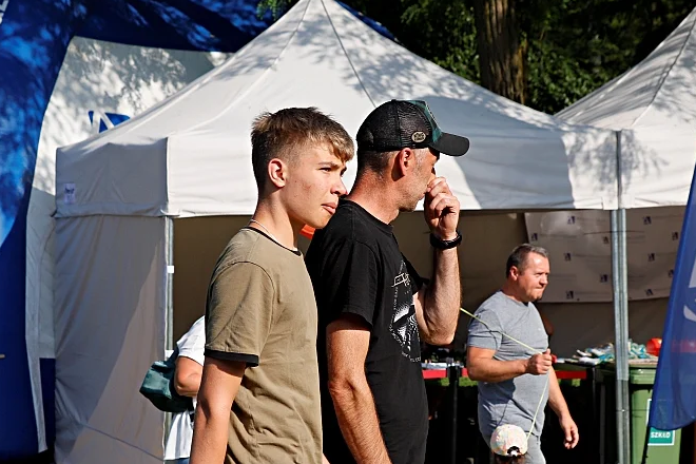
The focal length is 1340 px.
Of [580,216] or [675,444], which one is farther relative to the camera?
[580,216]

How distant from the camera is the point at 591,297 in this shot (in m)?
13.8

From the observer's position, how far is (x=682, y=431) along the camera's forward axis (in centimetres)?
1010

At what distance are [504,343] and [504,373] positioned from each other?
324 millimetres

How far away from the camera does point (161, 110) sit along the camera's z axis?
32.8 feet

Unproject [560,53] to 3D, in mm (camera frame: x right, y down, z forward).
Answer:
(2929, -2463, 18595)

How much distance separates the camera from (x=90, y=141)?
10387 mm

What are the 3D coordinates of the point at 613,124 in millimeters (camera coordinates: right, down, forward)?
(2073, -836, 10536)

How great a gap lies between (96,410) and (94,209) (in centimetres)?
172

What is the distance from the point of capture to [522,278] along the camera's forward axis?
7.25 meters

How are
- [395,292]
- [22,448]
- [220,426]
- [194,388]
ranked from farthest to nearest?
[22,448] > [194,388] > [395,292] > [220,426]

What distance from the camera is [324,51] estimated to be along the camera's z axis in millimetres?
10438

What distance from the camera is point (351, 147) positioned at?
3.55m

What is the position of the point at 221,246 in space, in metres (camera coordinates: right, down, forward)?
(-1.21, 0.14, 12.87)

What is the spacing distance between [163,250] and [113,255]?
52.9 inches

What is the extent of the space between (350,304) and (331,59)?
6886 millimetres

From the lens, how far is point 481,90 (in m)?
10.5

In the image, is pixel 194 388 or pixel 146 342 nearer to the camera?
pixel 194 388

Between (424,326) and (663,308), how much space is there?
9425 mm

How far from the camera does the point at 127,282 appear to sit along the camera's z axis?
998 cm

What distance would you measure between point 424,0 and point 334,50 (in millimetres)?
4813

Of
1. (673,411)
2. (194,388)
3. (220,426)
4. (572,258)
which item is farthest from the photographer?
(572,258)
